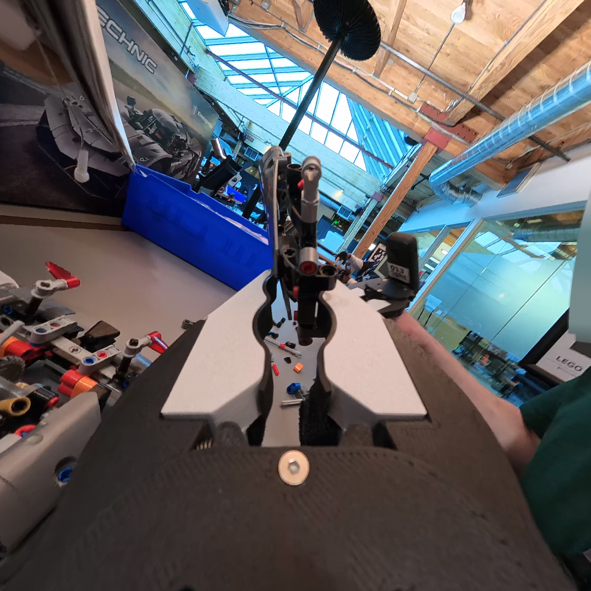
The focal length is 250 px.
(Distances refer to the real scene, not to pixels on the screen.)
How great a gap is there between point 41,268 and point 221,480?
29.5 cm

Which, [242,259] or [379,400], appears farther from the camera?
[242,259]

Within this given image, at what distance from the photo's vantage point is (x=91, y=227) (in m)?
0.36

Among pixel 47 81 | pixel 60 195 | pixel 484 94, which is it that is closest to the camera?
pixel 47 81

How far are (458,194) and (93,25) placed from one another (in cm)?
529.0

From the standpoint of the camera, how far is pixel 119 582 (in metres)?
0.04

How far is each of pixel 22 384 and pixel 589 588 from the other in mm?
409

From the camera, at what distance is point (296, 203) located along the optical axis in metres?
0.11

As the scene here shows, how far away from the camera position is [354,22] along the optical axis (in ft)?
4.15

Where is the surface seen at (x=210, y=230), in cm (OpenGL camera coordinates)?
(-14.2, 10.8, -41.2)

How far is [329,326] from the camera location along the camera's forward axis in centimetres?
9.7

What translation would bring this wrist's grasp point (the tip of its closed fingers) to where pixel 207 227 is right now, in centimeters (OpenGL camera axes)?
(-14.7, 9.8, -25.9)

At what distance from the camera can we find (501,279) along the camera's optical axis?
3223mm

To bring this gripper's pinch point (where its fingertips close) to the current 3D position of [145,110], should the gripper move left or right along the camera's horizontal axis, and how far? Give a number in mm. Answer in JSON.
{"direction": "left", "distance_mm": 236}

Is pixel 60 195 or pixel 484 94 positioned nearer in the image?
pixel 60 195

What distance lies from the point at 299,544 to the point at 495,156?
16.450 feet

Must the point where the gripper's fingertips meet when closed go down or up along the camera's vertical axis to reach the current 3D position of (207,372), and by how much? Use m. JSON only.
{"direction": "down", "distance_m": 0.038}

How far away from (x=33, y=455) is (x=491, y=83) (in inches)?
160.94

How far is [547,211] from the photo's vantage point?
2696mm

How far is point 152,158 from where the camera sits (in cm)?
44.8

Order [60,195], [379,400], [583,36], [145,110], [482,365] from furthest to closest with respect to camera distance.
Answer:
[482,365] → [583,36] → [145,110] → [60,195] → [379,400]

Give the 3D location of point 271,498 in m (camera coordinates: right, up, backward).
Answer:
(-0.004, -0.037, -0.045)

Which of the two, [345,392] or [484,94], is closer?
[345,392]

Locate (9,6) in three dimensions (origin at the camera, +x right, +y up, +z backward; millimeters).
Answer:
(-158, 159, -137)

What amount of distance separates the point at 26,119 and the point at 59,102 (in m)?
0.04

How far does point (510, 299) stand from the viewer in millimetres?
2977

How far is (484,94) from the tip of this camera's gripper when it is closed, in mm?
4116
